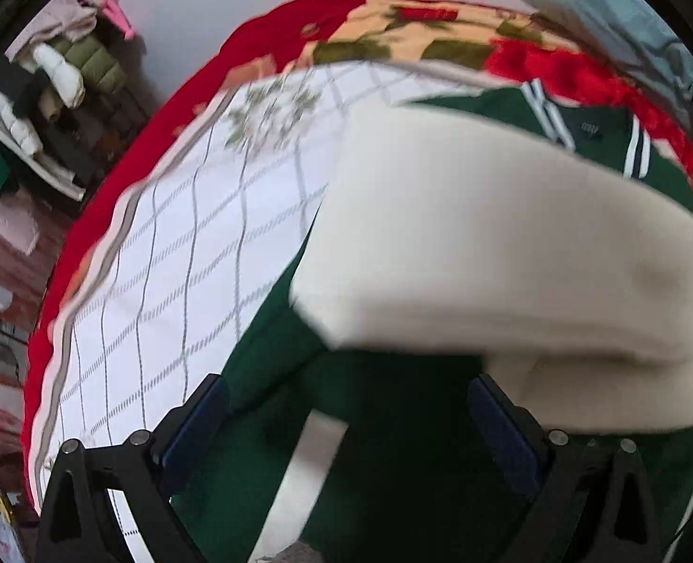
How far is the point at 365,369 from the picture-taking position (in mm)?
163

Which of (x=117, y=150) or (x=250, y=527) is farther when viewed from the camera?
(x=117, y=150)

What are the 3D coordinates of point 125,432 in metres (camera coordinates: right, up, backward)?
(-0.192, -0.129, -0.169)

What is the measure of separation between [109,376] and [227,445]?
0.501ft

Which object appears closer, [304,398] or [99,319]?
[304,398]

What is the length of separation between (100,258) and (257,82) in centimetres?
33.0

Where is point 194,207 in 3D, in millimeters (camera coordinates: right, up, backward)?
(-152, 76, -255)

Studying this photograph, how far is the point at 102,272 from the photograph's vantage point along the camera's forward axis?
244 millimetres

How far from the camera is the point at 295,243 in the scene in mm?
213

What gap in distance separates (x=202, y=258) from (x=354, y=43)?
1.435ft

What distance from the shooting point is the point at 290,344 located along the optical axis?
0.562ft

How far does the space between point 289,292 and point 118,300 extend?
0.200 m

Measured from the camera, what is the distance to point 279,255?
0.212m

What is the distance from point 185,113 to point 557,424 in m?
0.573

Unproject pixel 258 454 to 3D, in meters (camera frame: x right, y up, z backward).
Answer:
(-0.056, -0.109, -0.153)

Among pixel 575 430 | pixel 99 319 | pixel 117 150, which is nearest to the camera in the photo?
pixel 575 430

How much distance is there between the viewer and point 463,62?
31.5cm

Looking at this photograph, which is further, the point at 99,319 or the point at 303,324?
the point at 99,319

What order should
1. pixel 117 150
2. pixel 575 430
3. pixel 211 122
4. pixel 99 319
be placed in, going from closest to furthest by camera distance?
pixel 575 430 < pixel 99 319 < pixel 211 122 < pixel 117 150

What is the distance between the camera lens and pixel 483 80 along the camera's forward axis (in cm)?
28.8

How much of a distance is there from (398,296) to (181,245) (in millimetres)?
203

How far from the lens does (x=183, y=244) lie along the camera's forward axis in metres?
0.238

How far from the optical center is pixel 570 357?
145 mm
